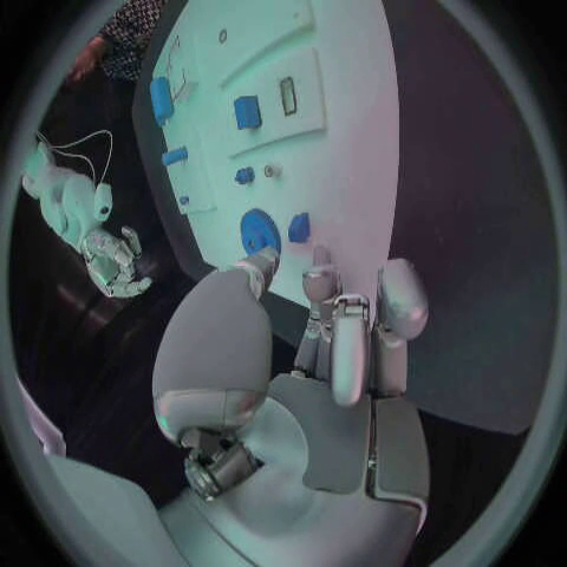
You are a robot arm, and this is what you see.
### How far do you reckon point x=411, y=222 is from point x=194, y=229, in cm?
38.5 cm

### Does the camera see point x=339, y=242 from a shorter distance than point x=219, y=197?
Yep

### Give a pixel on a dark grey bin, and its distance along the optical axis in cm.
No dark grey bin in this image

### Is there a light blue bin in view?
Nope

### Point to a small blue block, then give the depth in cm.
x=299, y=228, 13.6 cm

